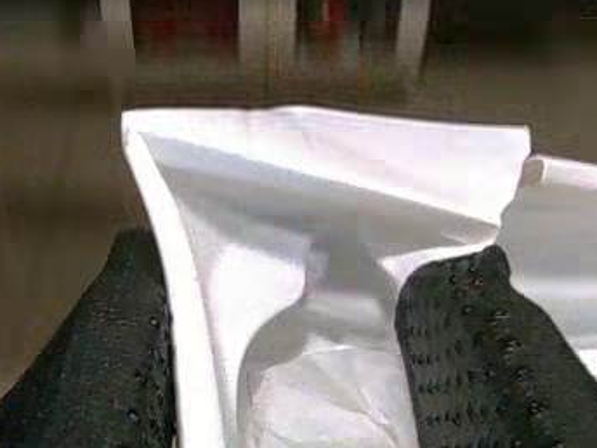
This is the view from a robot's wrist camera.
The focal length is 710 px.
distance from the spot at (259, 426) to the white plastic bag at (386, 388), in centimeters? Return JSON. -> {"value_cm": 2}
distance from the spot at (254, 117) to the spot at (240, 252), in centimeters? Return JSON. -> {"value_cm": 2}
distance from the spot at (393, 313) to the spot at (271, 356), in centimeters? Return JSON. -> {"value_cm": 2}
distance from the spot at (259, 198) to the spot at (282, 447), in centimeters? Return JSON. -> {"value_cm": 3}
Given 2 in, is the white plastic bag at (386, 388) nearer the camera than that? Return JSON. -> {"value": false}
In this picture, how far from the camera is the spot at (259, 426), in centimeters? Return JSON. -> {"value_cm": 9}
